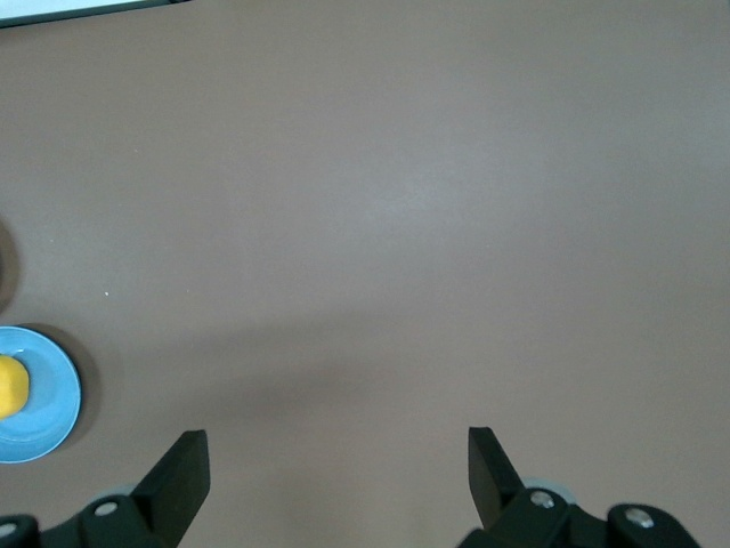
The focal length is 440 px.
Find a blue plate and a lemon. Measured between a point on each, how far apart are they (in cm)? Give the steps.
Blue plate: at (51, 400), depth: about 63.9 cm
Lemon: at (9, 386), depth: about 59.2 cm
Offset across the image: about 3.9 cm
Depth offset = 63.9 - 59.2 = 4.7 cm
Straight-line distance = sqrt(offset across the image^2 + depth offset^2) = sqrt(3.9^2 + 4.7^2) = 6.1 cm
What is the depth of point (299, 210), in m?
0.64
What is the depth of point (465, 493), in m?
0.67
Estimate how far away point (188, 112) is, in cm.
62.6
